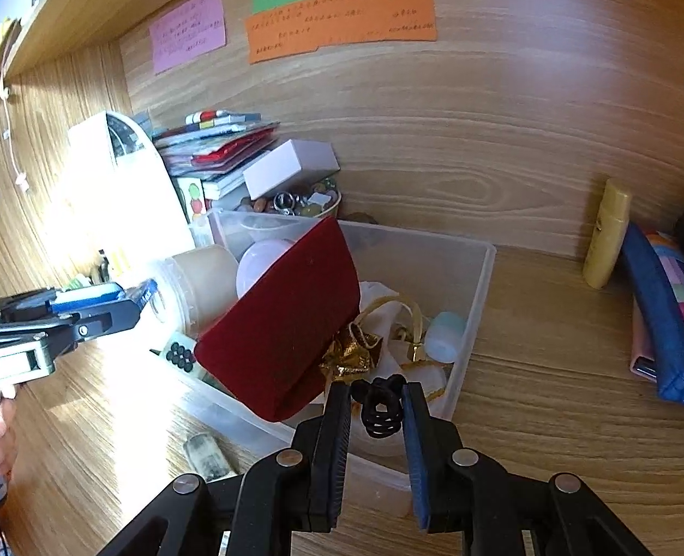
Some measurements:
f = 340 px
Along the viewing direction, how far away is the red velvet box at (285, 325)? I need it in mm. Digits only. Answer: 122
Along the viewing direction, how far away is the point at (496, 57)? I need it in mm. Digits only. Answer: 227
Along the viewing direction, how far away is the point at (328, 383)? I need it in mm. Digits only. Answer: 137
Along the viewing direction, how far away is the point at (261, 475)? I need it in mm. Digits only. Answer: 68
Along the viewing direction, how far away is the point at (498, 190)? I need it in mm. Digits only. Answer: 299
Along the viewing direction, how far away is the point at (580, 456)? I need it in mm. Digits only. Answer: 141
